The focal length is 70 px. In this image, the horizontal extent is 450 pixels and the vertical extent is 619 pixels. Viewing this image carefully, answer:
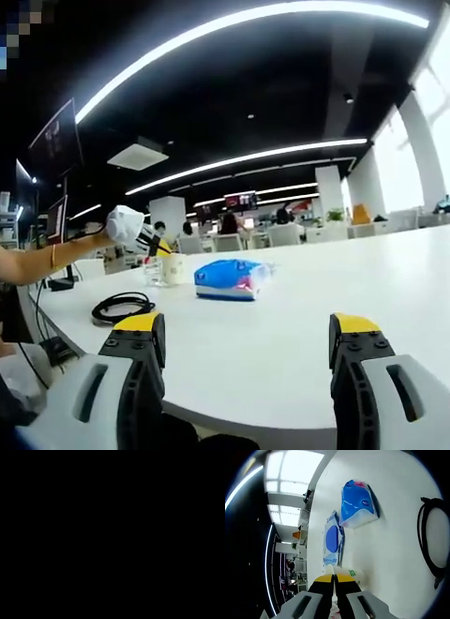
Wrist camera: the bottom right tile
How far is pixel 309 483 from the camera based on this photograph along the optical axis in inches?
80.10

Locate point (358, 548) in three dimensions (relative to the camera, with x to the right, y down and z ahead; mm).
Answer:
(63, 24, 200)

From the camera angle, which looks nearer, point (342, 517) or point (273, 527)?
point (342, 517)

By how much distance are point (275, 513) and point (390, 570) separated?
5060 millimetres

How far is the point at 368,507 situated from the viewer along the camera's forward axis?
0.434ft

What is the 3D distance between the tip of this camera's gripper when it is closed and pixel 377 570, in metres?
0.100

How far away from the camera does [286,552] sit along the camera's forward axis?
14.544 ft

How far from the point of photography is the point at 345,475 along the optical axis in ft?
0.996

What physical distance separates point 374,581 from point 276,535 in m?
6.346

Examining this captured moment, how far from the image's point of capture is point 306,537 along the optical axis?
3.258 meters

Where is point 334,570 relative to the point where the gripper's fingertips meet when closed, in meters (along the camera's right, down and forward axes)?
(-0.001, 0.007, 0.002)

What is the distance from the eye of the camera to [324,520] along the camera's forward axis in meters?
0.465

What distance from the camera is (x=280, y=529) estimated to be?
4403mm

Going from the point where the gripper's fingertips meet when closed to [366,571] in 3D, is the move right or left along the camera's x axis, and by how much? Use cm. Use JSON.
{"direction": "right", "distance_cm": 7.8}

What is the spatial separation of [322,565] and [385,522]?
382 millimetres

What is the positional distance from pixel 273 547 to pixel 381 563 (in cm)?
592.9

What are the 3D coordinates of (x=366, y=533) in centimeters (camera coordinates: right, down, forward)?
(7.9, -1.6, 18.3)

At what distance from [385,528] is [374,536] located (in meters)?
0.035

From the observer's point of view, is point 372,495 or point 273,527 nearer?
point 372,495

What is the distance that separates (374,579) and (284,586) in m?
4.732

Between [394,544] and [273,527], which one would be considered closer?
[394,544]

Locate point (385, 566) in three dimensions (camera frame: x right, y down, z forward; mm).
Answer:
(104, 58, 126)

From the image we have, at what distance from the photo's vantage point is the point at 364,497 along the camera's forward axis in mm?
143

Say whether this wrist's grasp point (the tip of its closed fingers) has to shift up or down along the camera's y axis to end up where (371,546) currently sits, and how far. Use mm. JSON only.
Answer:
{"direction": "up", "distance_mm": 32}

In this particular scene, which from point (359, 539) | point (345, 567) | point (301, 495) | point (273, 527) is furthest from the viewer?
point (273, 527)

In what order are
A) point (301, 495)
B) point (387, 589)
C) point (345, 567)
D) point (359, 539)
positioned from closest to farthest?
point (387, 589) → point (359, 539) → point (345, 567) → point (301, 495)
